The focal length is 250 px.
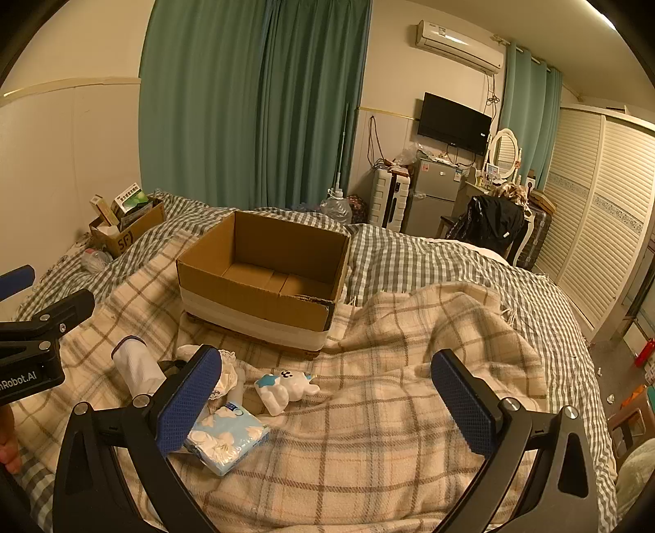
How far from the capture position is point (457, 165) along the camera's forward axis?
207.4cm

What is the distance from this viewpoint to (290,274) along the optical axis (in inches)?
19.14

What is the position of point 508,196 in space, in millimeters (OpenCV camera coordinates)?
(1146, -497, 1246)

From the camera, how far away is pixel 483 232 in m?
1.290

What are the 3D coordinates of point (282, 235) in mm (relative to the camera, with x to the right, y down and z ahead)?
(-81, -72, 449)

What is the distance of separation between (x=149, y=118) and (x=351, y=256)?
1.063 meters

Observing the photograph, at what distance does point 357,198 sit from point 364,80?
116.3 centimetres

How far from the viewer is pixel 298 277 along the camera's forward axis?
484 mm

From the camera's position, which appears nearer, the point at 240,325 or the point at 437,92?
the point at 240,325

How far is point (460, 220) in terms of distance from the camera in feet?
4.584

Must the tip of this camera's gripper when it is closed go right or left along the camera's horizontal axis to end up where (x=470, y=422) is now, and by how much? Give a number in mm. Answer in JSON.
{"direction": "right", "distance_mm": 48}

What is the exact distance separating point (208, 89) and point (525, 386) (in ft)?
5.903

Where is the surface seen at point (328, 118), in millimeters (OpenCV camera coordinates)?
(7, -1473, 2054)

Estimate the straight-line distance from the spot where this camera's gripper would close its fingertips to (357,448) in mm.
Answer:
138

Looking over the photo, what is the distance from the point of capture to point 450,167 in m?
1.797

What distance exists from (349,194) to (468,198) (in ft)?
3.755

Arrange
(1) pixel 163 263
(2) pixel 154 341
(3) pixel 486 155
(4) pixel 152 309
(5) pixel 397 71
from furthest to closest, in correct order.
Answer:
1. (3) pixel 486 155
2. (5) pixel 397 71
3. (1) pixel 163 263
4. (4) pixel 152 309
5. (2) pixel 154 341

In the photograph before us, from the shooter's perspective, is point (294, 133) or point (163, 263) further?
point (294, 133)

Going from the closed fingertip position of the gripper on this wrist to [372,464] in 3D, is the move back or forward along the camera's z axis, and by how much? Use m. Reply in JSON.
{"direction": "forward", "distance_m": 0.046}

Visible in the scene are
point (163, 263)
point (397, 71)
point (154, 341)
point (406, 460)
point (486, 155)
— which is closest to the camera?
point (406, 460)

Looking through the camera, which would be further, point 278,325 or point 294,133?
point 294,133

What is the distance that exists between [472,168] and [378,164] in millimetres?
932

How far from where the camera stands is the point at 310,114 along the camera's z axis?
202.5 centimetres

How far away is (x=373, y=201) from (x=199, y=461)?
2047 millimetres

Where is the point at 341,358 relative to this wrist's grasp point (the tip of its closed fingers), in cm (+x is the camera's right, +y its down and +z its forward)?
(1.9, 8.3, 22.1)

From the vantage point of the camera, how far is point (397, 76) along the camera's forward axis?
5.649 feet

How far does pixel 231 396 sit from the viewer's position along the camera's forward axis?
260 millimetres
